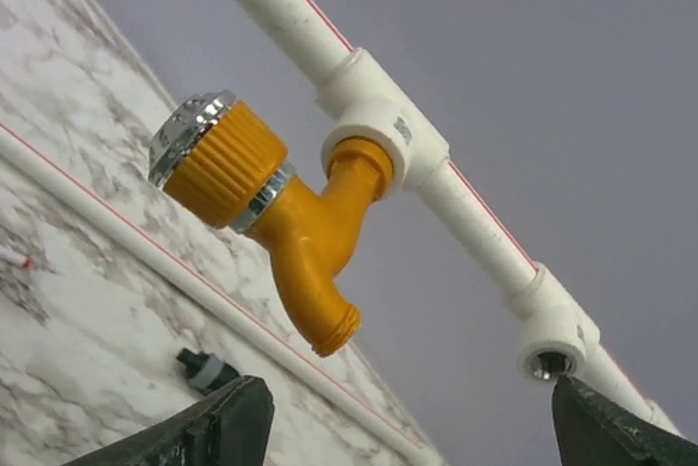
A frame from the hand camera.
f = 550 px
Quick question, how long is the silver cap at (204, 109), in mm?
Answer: 31 mm
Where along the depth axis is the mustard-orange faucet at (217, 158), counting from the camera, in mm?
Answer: 161 mm
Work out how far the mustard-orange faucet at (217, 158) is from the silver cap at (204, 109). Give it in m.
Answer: 0.015 m
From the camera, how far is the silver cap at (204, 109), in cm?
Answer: 16.0 cm
